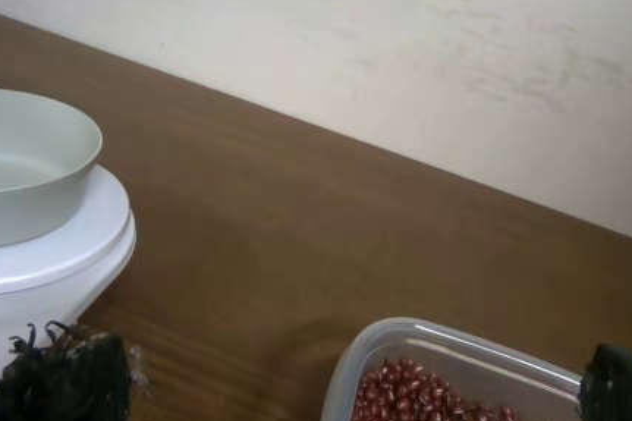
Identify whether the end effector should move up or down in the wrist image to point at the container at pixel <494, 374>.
down
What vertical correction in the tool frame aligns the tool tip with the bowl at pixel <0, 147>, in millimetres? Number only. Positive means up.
-35
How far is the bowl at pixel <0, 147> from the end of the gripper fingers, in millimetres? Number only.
332
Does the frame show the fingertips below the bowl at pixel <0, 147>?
yes
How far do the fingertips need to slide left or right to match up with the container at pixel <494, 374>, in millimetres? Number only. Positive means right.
71
